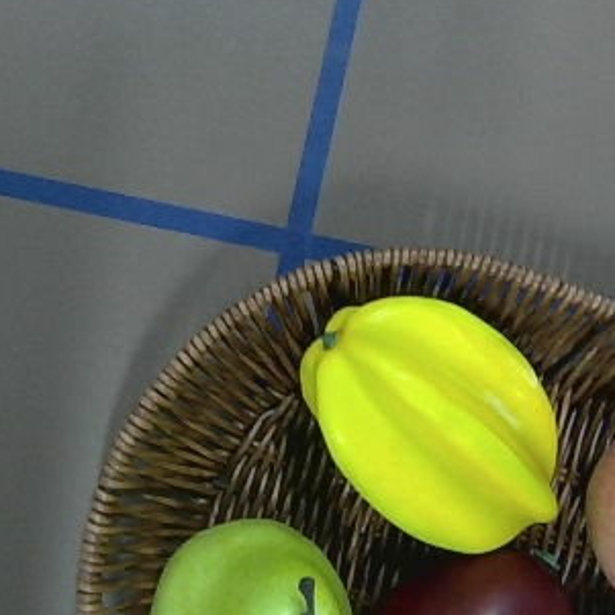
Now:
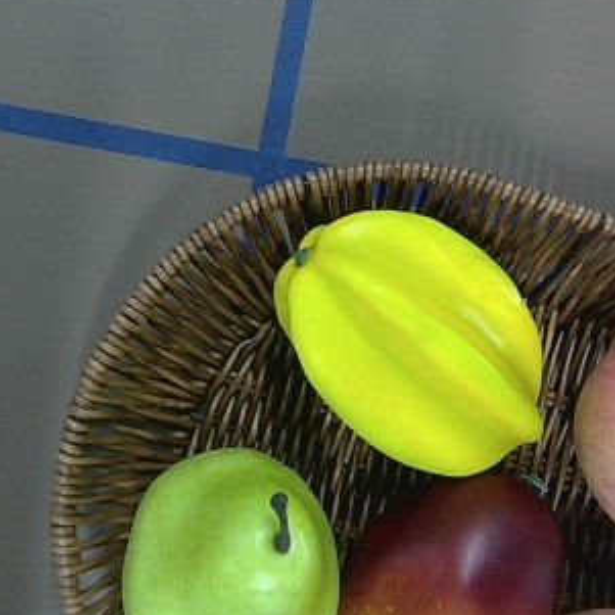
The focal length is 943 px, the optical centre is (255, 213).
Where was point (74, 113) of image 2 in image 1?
[110, 187]
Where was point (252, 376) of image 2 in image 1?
[274, 446]
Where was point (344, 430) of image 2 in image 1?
[361, 501]
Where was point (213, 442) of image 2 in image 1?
[234, 510]
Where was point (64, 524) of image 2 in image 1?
[90, 591]
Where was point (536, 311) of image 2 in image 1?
[551, 390]
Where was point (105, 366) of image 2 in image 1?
[134, 439]
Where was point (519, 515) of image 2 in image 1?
[533, 595]
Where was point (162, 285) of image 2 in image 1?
[192, 361]
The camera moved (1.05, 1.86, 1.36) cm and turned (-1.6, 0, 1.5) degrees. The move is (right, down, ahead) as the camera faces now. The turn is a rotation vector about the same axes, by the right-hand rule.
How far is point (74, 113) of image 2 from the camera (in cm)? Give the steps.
In image 1: (110, 187)
Lens distortion: small
Corrected for the turn = (110, 187) rotated by (1.6, 0, -1.5) degrees = (109, 164)
Shift in y = 164 - 113 = 51 px
Pixels from centre = 164 - 213 = -49 px
Depth = (focal length × move down - pixels from centre × move ahead) / shift = (943 × 1.86 - (-49) × 1.36) / 51 = (1753.98 - (-66.64)) / 51 = 1820.62 / 51 = 35.7 cm
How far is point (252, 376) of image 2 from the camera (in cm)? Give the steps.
In image 1: (274, 446)
Lens distortion: small
Corrected for the turn = (274, 446) rotated by (1.6, 0, -1.5) degrees = (280, 418)
Shift in y = 418 - 376 = 42 px
Pixels from centre = 418 - 213 = 205 px
Depth = (focal length × move down - pixels from centre × move ahead) / shift = (943 × 1.86 - 205 × 1.36) / 42 = (1753.98 - 278.8) / 42 = 1475.18 / 42 = 35.1 cm
